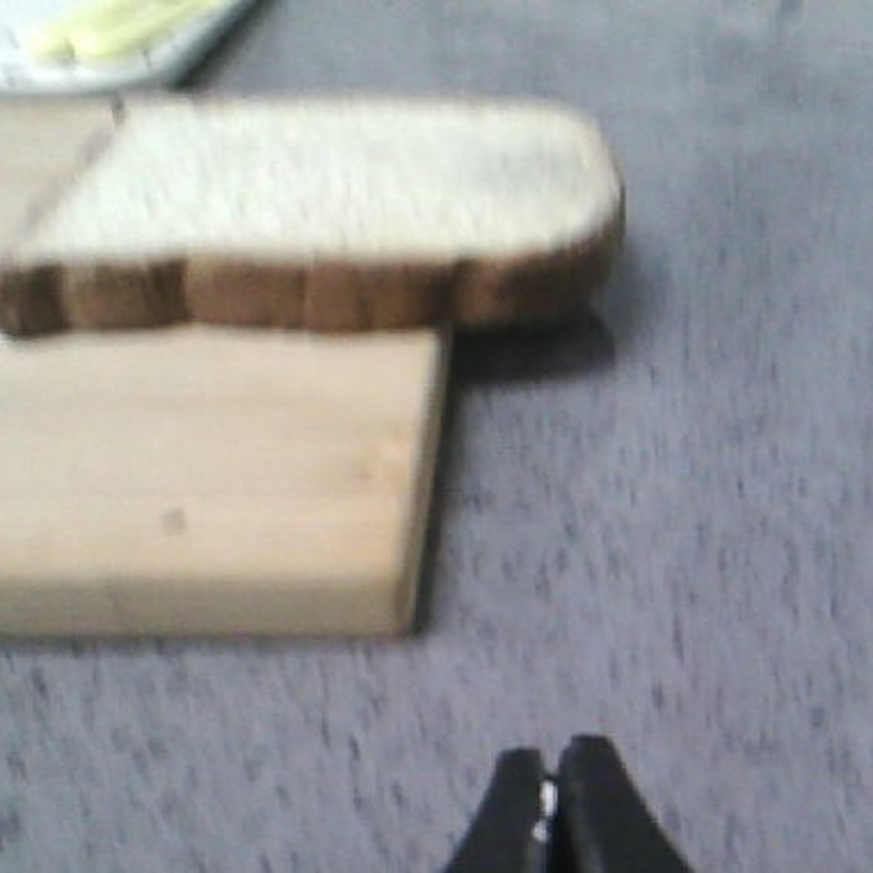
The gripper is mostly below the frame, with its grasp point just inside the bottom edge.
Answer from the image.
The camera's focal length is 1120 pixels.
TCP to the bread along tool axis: 17.2 cm
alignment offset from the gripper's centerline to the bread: Left by 5.6 cm / up by 4.6 cm
